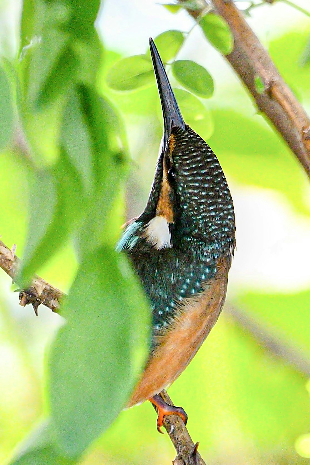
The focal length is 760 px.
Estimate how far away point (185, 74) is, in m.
0.228
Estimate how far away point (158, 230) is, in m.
0.285
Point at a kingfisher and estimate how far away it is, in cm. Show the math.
Position in the image: (181, 249)
Opposite edges: (153, 43), (158, 428)
Apparent size = √((158 - 153)² + (428 - 43)²) = 385 px
Real size ≈ 14.5 cm
Distance = focal length × real size / apparent size = 760 × 14.5 / 385 = 28.6 cm
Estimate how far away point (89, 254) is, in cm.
15.5
